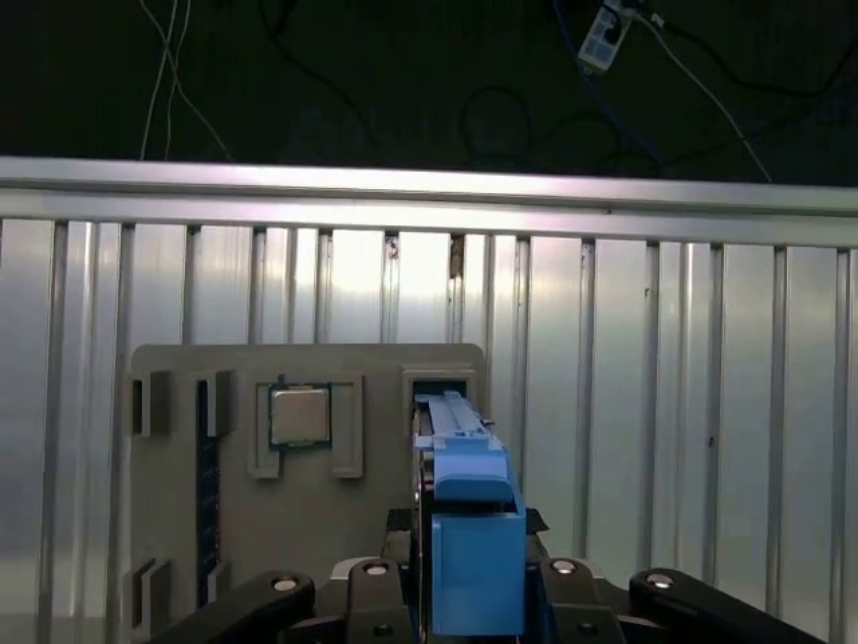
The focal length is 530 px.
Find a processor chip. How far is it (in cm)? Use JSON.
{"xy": [299, 416], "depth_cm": 30.2}
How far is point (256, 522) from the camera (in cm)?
30.9
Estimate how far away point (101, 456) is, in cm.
31.8
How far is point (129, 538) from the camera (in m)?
0.317
